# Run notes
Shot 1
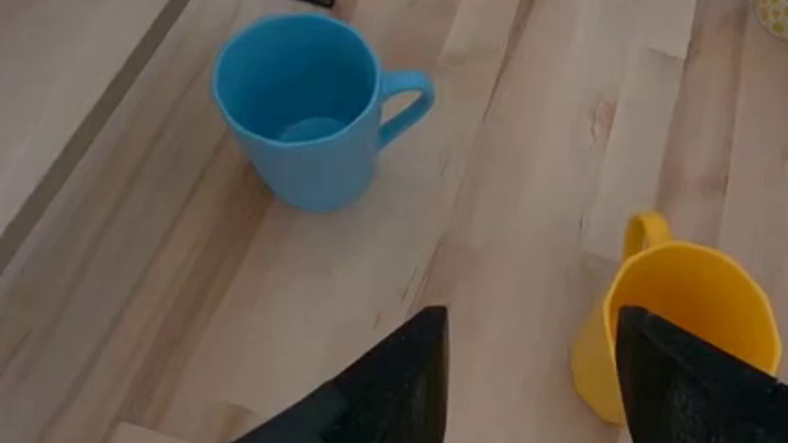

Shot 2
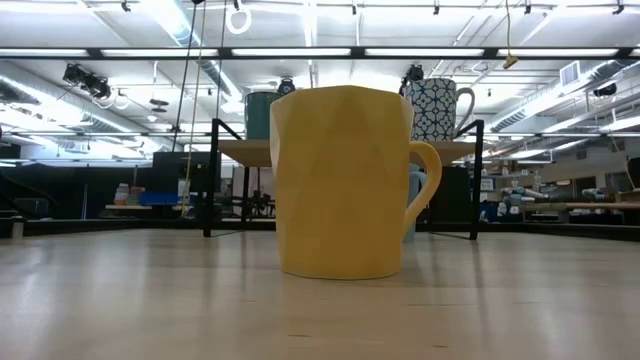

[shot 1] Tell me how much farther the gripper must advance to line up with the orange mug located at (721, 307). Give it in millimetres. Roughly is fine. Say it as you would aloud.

One hundred ninety-four millimetres

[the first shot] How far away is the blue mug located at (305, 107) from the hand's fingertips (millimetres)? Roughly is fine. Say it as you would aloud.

Three hundred twenty-seven millimetres

